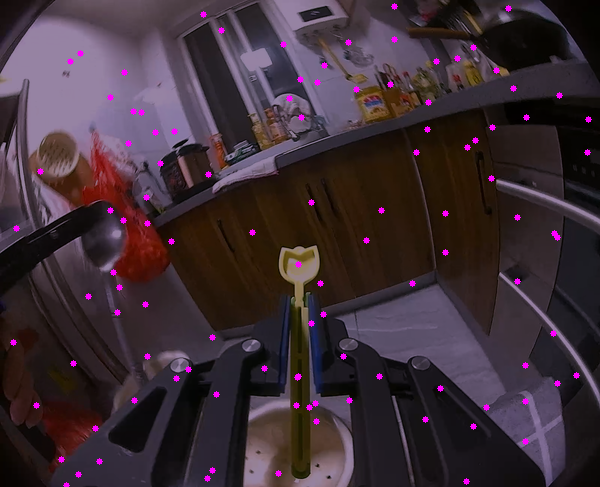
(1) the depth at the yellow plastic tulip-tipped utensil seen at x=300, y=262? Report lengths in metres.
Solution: 0.144 m
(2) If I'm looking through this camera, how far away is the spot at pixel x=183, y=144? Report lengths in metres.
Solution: 1.024 m
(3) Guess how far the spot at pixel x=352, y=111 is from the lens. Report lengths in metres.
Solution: 1.164 m
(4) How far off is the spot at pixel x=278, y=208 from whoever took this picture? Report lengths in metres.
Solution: 0.910 m
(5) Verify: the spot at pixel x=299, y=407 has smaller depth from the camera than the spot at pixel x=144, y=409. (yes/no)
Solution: No
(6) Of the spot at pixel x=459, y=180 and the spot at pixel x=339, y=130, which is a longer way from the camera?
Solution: The spot at pixel x=339, y=130
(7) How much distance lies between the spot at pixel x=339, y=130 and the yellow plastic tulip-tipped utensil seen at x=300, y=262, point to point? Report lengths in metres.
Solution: 1.208 m
